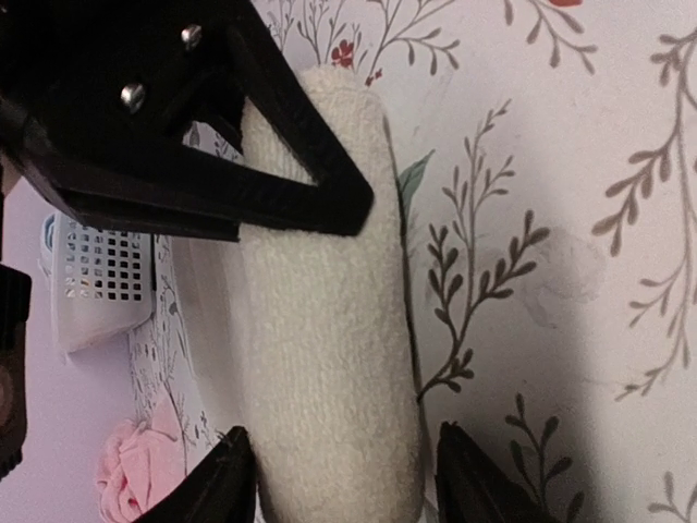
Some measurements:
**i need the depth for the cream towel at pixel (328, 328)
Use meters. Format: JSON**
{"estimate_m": 0.087}

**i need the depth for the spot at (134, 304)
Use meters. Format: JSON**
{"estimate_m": 0.313}

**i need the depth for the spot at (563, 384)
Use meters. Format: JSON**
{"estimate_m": 0.073}

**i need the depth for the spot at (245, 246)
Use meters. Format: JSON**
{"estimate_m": 0.097}

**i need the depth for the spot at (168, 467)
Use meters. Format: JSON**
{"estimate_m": 0.293}

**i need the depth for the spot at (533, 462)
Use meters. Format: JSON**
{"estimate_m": 0.076}

